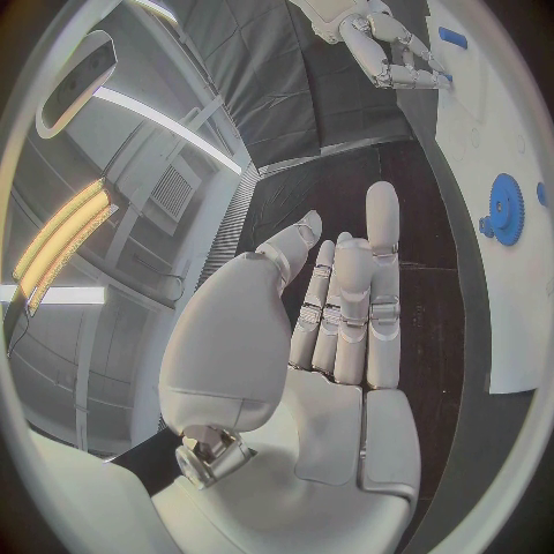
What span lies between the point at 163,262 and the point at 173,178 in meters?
0.91

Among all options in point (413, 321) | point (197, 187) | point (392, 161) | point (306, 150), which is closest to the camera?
point (413, 321)

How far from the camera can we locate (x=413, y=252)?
0.62 metres

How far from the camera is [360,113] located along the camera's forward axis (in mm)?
733

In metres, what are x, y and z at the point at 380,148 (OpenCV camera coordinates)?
(0.720, -0.748, 0.840)

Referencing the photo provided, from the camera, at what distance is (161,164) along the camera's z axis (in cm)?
135.5

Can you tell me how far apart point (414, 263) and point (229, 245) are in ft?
4.81

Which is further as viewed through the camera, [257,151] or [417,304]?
[257,151]

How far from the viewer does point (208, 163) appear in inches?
80.14

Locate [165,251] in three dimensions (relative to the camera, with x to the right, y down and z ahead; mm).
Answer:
(-1504, -289, 1732)

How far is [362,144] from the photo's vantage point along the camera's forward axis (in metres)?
0.92

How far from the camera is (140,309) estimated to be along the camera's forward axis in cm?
134.9

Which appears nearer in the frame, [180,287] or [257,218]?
[257,218]

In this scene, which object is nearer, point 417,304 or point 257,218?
point 417,304

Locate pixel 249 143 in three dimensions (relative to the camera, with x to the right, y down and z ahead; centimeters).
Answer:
(-25.9, -93.2, 115.2)

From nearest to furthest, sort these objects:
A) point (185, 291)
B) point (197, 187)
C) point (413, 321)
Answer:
point (413, 321) → point (185, 291) → point (197, 187)

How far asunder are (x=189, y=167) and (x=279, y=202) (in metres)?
1.60

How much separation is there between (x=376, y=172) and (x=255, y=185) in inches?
46.56

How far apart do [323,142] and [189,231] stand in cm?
182.4

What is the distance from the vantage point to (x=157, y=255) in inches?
64.67

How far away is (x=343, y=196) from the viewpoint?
90.6 centimetres

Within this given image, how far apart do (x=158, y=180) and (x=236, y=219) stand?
3.563 ft

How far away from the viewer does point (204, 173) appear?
2.02 m
